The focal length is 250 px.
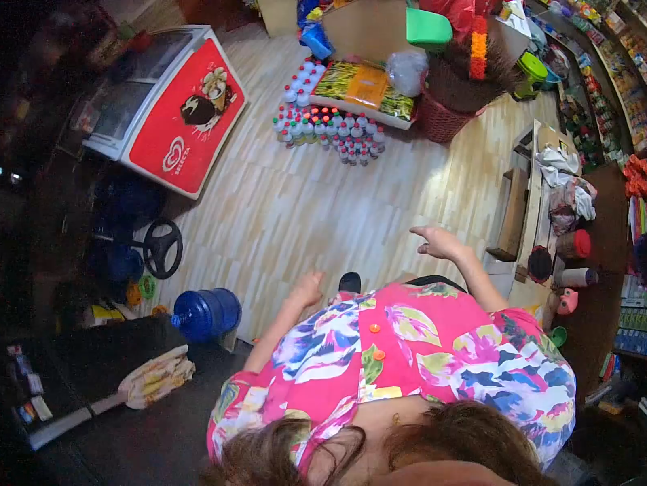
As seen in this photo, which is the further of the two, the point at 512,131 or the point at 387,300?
the point at 512,131

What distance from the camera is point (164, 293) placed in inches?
57.24

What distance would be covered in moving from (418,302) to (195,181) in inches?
55.73

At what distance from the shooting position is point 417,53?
0.953m

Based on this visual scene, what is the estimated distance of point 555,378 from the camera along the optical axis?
5.17 inches

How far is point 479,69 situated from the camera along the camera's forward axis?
1.654 ft

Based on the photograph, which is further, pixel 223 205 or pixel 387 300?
pixel 223 205

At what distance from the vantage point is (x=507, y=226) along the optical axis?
3.639 feet

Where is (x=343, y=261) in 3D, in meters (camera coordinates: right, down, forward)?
(0.104, 0.101, 1.321)

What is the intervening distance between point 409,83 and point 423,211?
72.5cm

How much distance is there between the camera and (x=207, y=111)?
3.738 feet

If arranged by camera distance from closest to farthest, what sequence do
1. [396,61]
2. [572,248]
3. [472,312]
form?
[472,312], [572,248], [396,61]

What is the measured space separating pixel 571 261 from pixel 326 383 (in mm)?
1355

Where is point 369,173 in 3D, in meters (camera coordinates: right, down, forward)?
(0.256, -0.398, 1.356)

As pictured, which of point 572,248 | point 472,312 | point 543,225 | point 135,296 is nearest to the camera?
point 472,312

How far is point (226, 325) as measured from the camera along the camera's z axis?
1.231 metres

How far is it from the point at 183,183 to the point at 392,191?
1195 mm

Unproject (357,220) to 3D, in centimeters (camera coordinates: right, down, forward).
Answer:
(18.5, -12.2, 133.0)

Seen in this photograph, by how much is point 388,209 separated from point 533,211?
31.38 inches

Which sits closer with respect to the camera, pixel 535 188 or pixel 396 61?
pixel 535 188

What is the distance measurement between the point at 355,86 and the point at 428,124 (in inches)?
18.74

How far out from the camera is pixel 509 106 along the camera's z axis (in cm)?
124.9

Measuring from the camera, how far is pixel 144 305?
140.9cm
